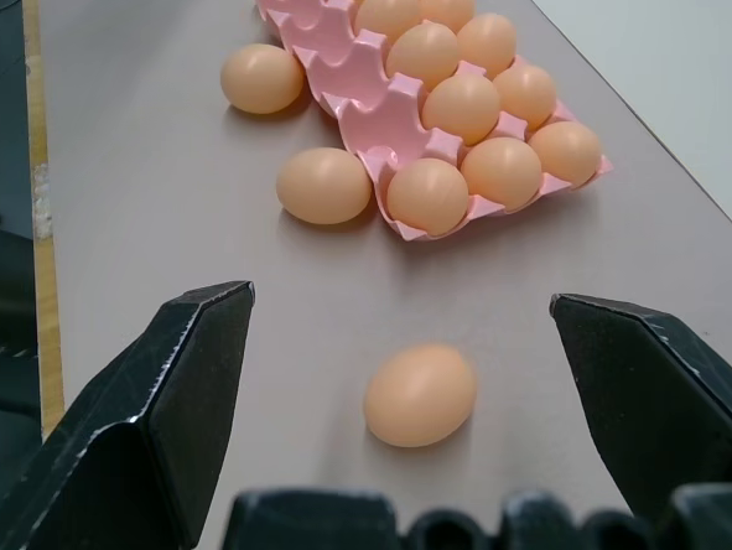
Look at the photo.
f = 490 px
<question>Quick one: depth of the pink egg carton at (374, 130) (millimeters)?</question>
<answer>About 269 millimeters</answer>
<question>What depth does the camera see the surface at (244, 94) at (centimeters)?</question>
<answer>About 28.2 centimeters</answer>
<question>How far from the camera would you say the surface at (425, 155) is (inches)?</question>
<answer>About 10.2 inches</answer>
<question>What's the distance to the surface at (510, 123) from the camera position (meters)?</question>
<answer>About 0.276 meters</answer>
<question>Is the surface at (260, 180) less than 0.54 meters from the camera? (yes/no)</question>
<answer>Yes</answer>
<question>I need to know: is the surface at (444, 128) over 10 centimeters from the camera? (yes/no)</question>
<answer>Yes</answer>
